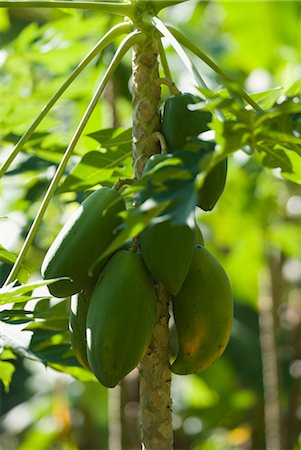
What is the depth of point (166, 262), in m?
2.62
